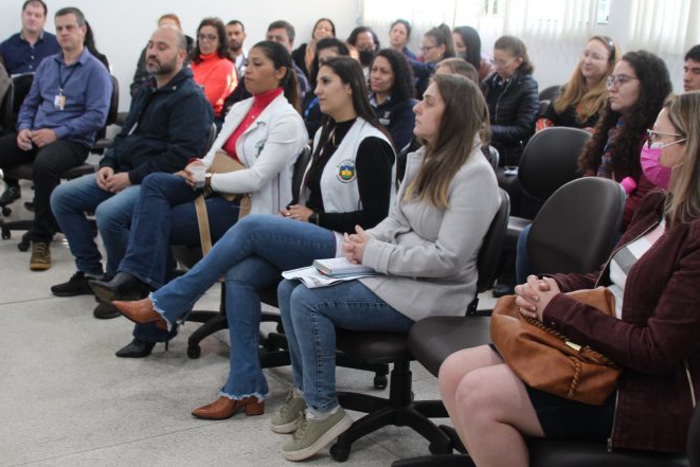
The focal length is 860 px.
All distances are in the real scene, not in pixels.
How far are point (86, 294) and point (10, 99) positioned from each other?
5.64 feet

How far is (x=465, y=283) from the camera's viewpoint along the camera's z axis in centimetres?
264

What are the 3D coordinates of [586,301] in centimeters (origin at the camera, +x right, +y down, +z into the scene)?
(57, 16, 211)

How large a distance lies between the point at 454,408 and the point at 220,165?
1.84 meters

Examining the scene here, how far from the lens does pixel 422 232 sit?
8.79 feet

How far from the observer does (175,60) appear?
12.9 feet

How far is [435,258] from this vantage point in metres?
2.56

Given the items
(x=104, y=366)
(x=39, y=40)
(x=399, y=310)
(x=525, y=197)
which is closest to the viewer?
(x=399, y=310)

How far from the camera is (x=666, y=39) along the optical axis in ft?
17.7

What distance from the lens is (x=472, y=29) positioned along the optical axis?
6359mm

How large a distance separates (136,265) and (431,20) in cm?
487

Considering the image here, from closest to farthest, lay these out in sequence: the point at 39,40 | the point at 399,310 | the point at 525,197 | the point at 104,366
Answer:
the point at 399,310 < the point at 104,366 < the point at 525,197 < the point at 39,40

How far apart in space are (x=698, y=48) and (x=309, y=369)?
2.50 m

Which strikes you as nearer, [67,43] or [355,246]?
[355,246]

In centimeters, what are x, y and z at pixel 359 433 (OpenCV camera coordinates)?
(3, 64, 276)

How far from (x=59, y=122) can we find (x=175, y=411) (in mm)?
2545

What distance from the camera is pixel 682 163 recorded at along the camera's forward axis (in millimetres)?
2020

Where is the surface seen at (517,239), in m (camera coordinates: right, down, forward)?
(0.75, 0.03, 3.91)

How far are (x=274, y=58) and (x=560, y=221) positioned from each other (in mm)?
1501

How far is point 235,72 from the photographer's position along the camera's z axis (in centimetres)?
632

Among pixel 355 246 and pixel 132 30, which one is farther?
pixel 132 30

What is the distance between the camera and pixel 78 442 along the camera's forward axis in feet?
8.98

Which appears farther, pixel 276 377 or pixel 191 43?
pixel 191 43
